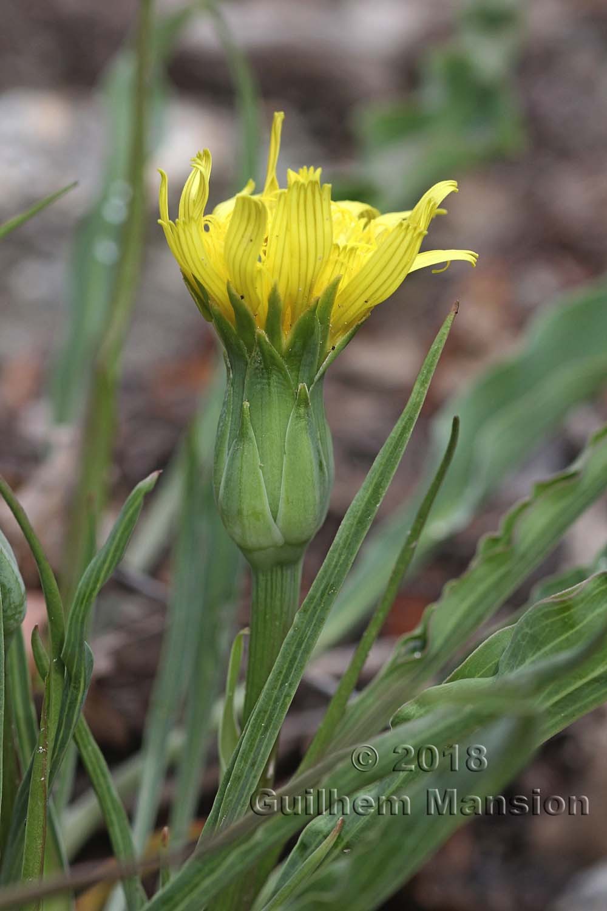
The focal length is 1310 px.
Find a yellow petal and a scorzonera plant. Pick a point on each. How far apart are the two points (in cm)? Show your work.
Yellow petal: pixel (388, 259), depth ≈ 10.7 cm
Scorzonera plant: pixel (283, 353), depth ≈ 10.9 cm
Difference across the image ≈ 1.2 cm
Depth difference = 10.9 - 10.7 = 0.2 cm
Distance = sqrt(difference across the image^2 + depth difference^2) = sqrt(1.2^2 + 0.2^2) = 1.2 cm
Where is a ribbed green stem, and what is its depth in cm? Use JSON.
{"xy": [269, 623], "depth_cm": 11.6}
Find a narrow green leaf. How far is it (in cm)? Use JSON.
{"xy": [379, 611], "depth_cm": 12.2}
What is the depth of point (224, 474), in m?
0.111
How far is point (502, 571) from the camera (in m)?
0.134
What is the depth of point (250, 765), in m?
0.110
